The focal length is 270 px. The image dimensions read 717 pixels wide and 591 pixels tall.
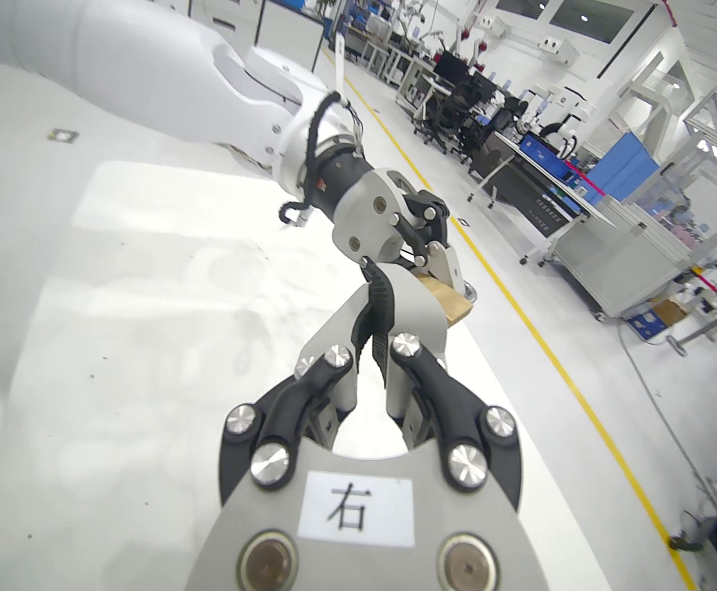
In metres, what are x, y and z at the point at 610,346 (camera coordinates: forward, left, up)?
(2.244, -2.096, -0.542)

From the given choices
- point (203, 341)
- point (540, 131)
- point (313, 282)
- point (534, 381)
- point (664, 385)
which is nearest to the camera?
point (203, 341)

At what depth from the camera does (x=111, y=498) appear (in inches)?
7.65

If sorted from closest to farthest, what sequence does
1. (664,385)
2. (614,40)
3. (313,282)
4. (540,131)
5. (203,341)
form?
(203,341) → (313,282) → (664,385) → (540,131) → (614,40)

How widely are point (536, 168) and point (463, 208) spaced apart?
2.499ft

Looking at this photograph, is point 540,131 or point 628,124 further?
point 628,124

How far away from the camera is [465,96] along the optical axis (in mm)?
3814

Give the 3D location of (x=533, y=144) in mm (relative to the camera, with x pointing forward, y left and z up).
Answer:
(2618, -1654, 1381)

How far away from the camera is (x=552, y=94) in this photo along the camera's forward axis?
3302 mm

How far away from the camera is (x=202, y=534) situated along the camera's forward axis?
8.02 inches

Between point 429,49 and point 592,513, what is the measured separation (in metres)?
7.016

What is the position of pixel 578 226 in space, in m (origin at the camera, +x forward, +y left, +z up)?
(2.735, -2.187, 0.588)

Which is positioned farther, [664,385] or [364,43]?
[364,43]

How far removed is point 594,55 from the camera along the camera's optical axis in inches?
167.80

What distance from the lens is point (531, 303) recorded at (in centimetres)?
221.1

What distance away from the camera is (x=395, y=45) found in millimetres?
4876

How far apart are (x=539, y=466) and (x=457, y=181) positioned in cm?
371.0

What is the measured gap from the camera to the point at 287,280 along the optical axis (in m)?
0.415

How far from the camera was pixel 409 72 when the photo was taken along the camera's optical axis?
4.761 metres

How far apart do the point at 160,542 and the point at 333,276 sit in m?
0.364

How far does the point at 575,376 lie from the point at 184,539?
2.259 metres

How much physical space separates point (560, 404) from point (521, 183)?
7.588 ft

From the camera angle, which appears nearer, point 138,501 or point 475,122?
point 138,501
